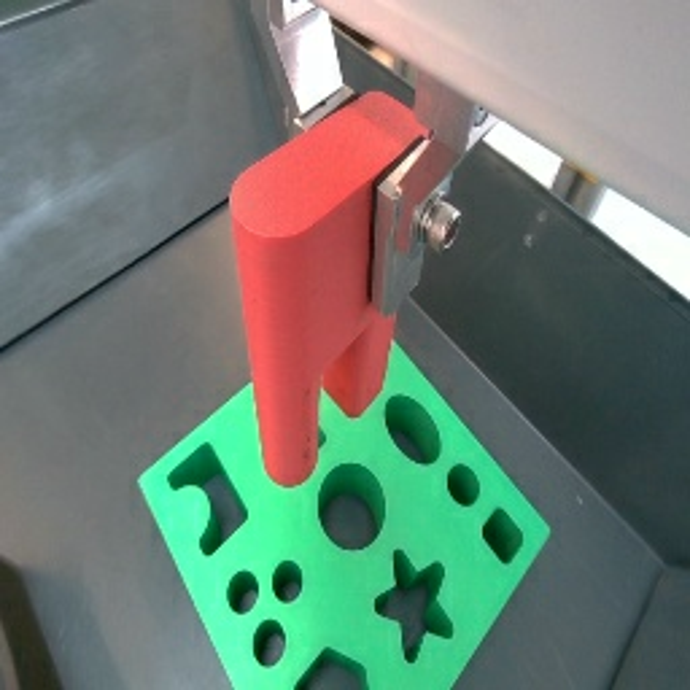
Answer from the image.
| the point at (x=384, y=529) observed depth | 32.1 cm |
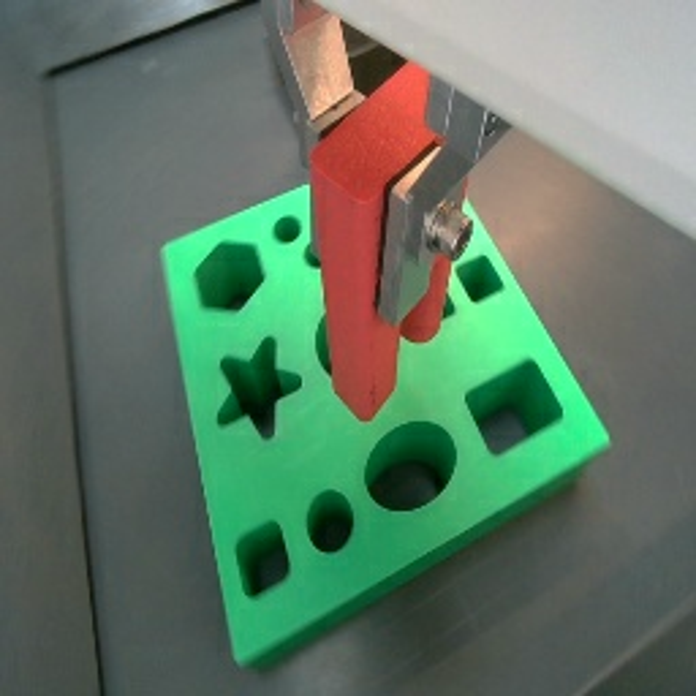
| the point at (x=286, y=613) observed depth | 22.2 cm |
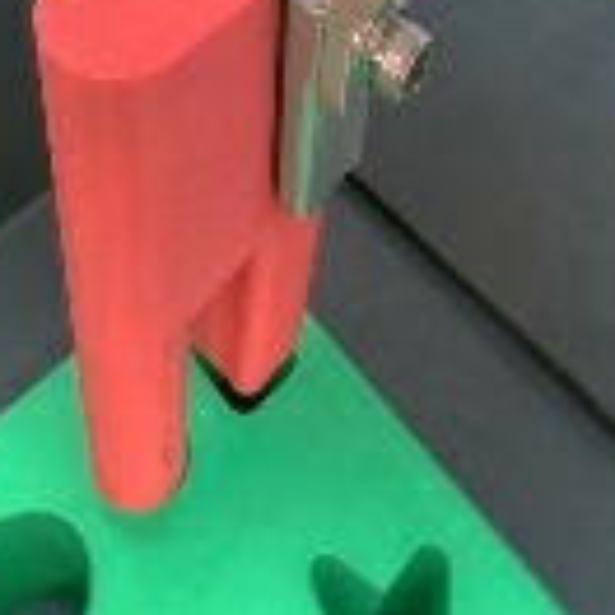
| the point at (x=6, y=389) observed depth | 26.0 cm |
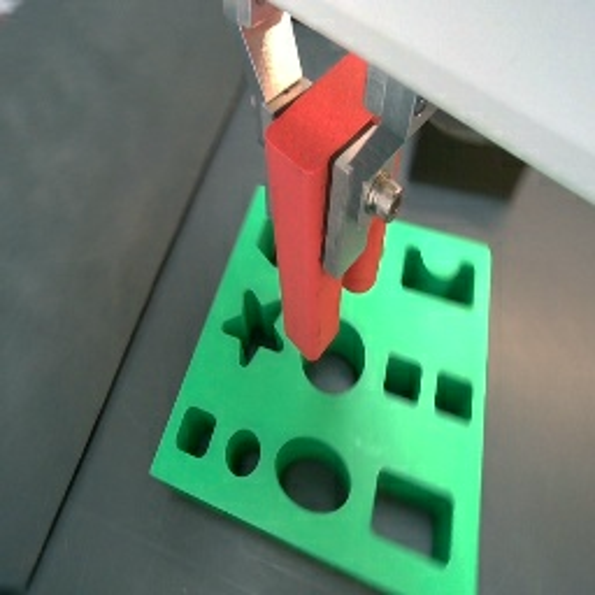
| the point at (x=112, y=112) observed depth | 38.7 cm |
